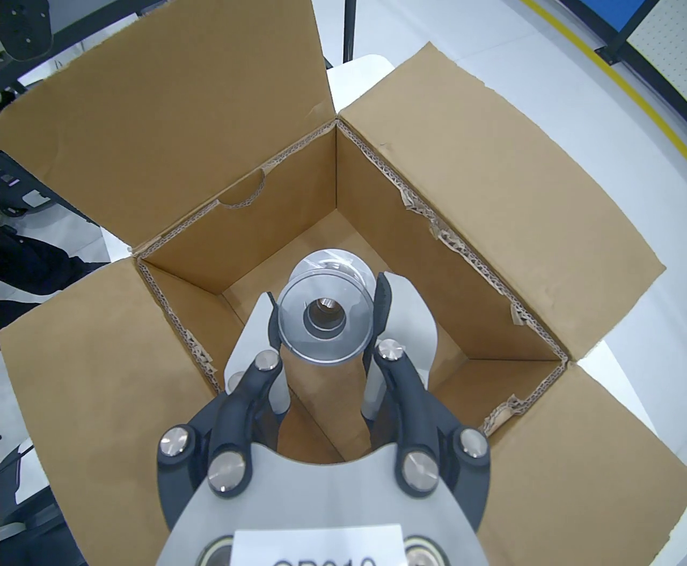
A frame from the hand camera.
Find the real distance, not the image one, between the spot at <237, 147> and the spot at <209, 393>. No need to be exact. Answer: 20 cm
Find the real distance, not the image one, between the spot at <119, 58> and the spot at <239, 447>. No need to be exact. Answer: 21 cm
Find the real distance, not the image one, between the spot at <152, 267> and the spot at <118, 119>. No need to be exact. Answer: 13 cm
